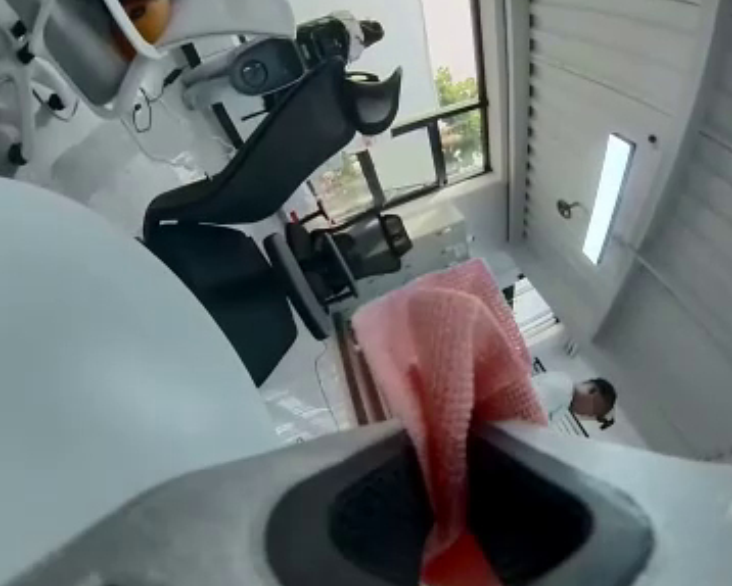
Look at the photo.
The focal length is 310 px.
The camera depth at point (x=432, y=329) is 0.10 metres.
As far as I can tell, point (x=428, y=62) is 2.56 metres from the camera.
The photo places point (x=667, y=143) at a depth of 1.18 metres.
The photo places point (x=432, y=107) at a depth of 2.90 metres.
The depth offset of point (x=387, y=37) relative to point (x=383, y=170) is -0.96 metres.
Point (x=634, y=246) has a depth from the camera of 1.81 metres.
